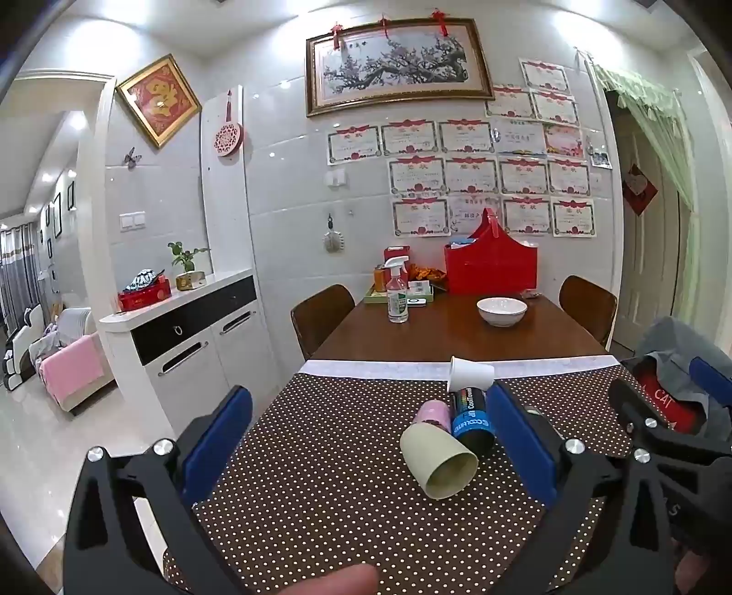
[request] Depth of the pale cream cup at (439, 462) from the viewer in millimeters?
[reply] 285 mm
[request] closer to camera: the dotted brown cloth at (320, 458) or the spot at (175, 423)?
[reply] The dotted brown cloth at (320, 458)
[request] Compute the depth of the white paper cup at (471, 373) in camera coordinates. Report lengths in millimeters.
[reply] 510 mm
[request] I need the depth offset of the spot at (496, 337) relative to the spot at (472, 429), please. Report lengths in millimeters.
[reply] 400 mm
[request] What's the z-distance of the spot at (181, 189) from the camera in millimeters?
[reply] 1303 mm
